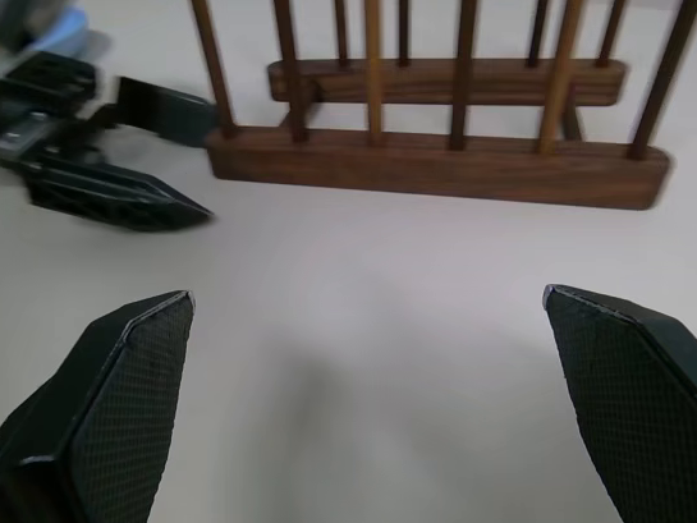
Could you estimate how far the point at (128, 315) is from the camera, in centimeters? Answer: About 7.7 centimeters.
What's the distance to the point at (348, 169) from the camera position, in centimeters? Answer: About 23.6 centimeters.
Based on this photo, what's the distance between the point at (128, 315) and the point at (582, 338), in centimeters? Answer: About 7.7 centimeters.
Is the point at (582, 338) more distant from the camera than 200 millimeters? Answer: No.
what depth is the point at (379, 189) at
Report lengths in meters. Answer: About 0.239 meters.
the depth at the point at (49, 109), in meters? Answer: About 0.216 meters.
